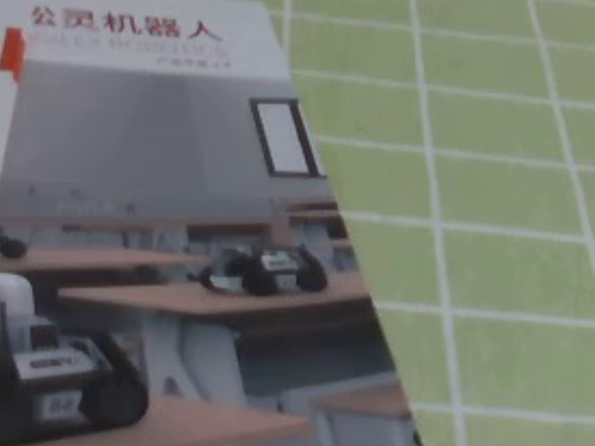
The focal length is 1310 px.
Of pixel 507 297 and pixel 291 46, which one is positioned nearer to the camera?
pixel 507 297

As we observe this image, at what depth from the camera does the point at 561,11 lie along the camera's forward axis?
48.7cm

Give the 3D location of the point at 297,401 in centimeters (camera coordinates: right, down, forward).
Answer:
(0.0, 4.4, 32.1)

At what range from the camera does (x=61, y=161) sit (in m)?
0.381

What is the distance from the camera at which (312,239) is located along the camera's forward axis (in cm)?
37.0

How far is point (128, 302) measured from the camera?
0.339 meters

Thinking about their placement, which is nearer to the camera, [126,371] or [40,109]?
[126,371]

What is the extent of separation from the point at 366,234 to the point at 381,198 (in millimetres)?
19

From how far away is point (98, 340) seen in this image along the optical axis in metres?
0.327

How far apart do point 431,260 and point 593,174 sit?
0.242 feet

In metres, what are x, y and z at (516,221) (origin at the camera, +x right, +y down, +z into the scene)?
(0.065, -0.001, 0.388)

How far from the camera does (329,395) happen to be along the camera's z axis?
0.325m

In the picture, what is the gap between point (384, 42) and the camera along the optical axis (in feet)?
1.497

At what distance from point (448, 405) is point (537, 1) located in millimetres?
215

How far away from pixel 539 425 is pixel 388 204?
91 mm

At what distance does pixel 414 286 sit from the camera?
361mm

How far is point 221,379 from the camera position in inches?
12.69

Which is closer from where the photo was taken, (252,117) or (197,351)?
(197,351)

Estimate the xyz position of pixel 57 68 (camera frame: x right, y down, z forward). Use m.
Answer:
(-0.073, -0.047, 0.416)

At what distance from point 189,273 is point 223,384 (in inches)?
1.61
